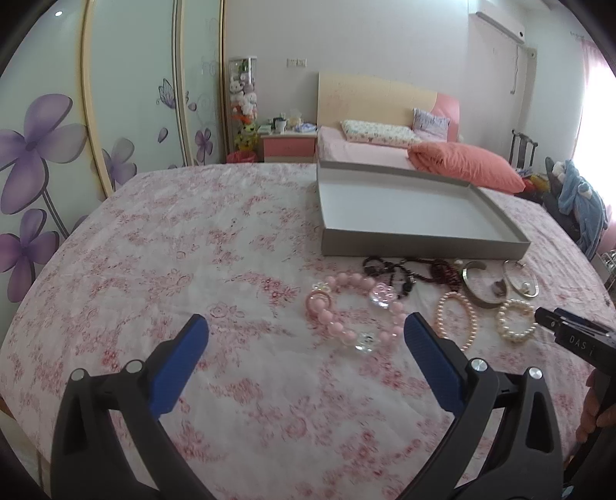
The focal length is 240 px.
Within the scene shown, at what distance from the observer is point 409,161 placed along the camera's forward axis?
144.6 centimetres

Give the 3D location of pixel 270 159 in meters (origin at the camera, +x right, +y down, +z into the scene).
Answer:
(-0.317, -0.795, 1.921)

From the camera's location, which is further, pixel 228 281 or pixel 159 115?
pixel 159 115

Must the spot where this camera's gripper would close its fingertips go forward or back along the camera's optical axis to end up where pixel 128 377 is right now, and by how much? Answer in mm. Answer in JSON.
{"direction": "back", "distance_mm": 78}

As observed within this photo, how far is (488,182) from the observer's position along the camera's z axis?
1.024m

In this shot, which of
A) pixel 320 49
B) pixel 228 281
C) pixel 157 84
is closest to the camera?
pixel 228 281

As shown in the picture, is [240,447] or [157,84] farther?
[157,84]

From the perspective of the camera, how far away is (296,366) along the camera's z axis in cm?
16.0

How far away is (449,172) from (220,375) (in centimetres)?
131.6

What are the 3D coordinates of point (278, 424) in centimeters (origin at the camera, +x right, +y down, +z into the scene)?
(-1.9, 11.5, 12.5)

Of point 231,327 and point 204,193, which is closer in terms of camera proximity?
point 231,327

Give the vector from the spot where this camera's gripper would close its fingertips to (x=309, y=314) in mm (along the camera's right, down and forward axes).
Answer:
(2, 19, 66)

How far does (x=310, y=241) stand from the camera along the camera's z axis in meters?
0.273

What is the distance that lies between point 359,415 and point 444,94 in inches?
106.02

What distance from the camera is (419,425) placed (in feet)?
0.392

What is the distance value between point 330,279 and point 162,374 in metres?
0.171

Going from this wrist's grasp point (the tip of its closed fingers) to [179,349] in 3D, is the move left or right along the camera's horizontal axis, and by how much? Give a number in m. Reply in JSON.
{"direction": "left", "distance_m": 0.049}

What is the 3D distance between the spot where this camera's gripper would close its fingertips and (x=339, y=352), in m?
0.064

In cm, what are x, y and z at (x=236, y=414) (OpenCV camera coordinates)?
(-4.8, 11.1, 12.8)

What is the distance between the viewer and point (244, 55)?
5.113ft

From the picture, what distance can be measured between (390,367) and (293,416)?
0.268 ft

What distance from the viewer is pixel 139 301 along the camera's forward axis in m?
0.191

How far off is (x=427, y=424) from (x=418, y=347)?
9.4 centimetres

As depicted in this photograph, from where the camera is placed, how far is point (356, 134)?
1.648 m

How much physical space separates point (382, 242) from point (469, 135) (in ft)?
9.313

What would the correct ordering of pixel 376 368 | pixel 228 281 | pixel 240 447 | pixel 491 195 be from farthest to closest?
1. pixel 491 195
2. pixel 228 281
3. pixel 376 368
4. pixel 240 447

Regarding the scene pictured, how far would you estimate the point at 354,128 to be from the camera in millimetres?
1704
